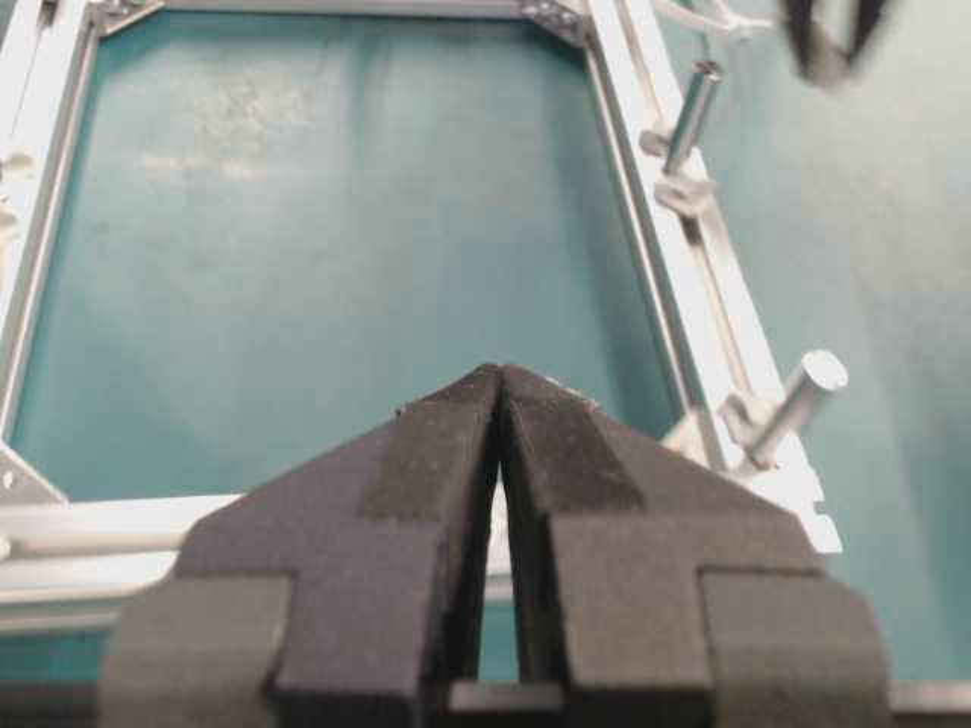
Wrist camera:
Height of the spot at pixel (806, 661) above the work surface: 24cm
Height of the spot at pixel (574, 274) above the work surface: 0cm
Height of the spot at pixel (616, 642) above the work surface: 24cm
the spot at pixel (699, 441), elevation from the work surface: 2cm
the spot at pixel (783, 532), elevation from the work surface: 24cm
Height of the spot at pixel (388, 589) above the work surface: 24cm
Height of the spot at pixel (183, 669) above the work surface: 24cm
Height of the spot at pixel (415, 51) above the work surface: 0cm
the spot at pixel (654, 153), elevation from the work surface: 3cm
